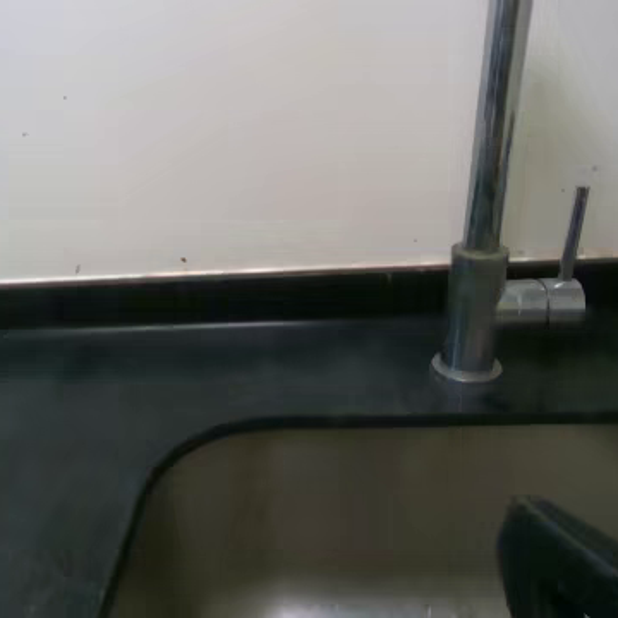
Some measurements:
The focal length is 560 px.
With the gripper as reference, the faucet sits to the right.
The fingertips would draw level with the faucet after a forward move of 0.225 metres.
